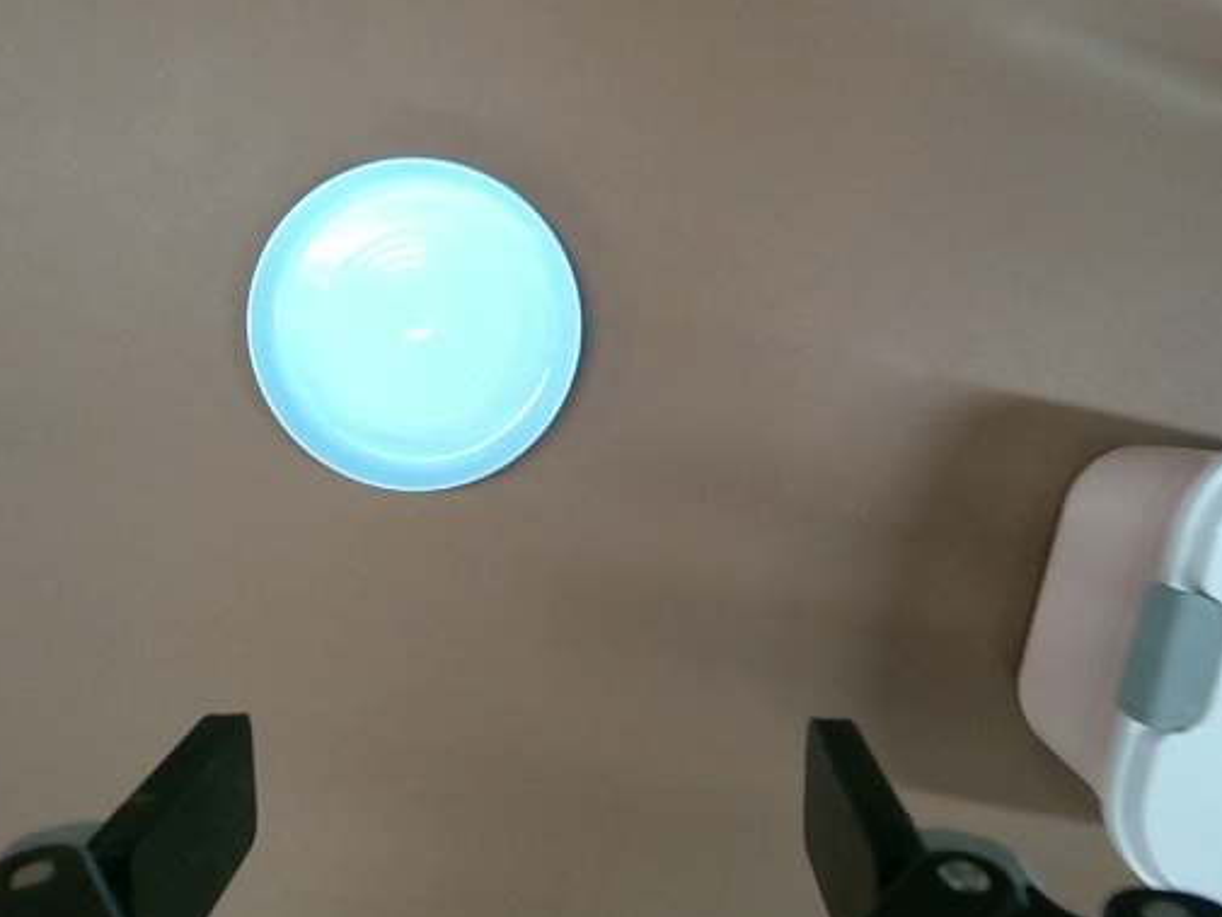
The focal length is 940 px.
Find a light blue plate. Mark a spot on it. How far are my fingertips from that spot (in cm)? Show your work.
Where the fingertips would meet: pixel (529, 771), depth ~ 16.4 cm
Light blue plate: pixel (417, 298), depth ~ 53.7 cm
Forward = object depth - fingertip depth = 53.7 - 16.4 = 37.3 cm
Right of the fingertips ~ -8.7 cm
Down from the fingertips ~ -13.0 cm
Distance = sqrt(forward**2 + right**2 + down**2) = sqrt(37.3**2 + (-8.7)**2 + (-13.0)**2) = 40.4 cm
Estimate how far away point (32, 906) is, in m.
0.098
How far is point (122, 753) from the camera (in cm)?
55.4
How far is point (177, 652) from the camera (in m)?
0.551
